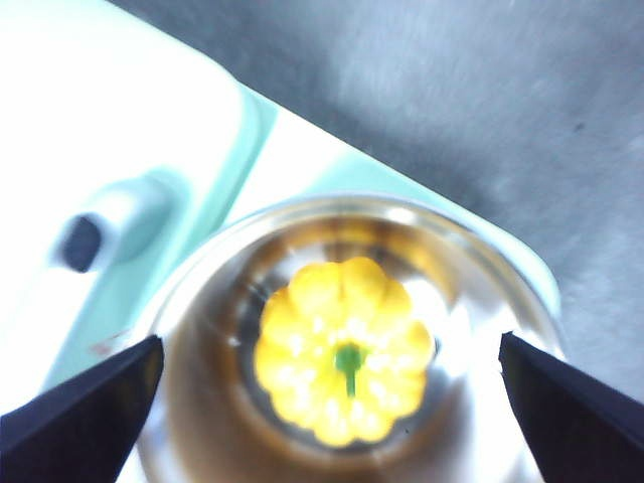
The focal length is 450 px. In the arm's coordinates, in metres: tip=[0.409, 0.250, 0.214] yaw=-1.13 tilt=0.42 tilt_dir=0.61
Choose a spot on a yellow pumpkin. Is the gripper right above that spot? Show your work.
Yellow pumpkin: pixel (344, 365)
Where the gripper would land: (342, 319)
Offset right in the picture ≈ 0.001 m
Offset up in the picture ≈ -0.019 m
Picture right, in the arm's axes = (cos(yaw), sin(yaw)) = (cos(-1.13), sin(-1.13)) = (0.427, -0.904)
Picture up, in the arm's axes = (-sin(yaw), cos(yaw)) = (0.904, 0.427)
Move = offset right * picture right + offset up * picture up = 0.001 * (0.427, -0.904) + (-0.019) * (0.904, 0.427) = (-0.017, -0.009) m
New position = tip + move = (0.409, 0.250) + (-0.017, -0.009) = (0.392, 0.241) m
Distance to move = sqrt((-0.017)^2 + (-0.009)^2) = 0.019 m
Lined up (within 0.02 m)? 0.019 < 0.02, so yes
